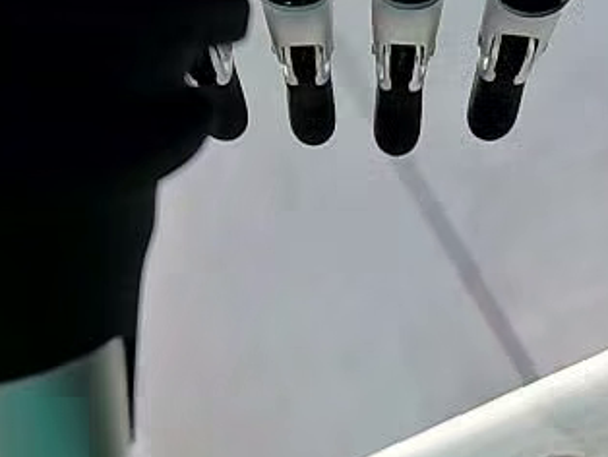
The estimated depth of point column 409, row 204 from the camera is 63.8 cm.
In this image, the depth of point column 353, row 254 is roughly 65.6 cm.
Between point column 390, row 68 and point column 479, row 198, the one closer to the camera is point column 390, row 68.
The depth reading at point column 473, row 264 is 59.9 cm.
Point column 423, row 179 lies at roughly 62.8 cm from the camera.
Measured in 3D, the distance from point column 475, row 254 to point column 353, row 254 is 13.2 cm.
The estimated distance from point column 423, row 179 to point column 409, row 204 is 3.0 cm.
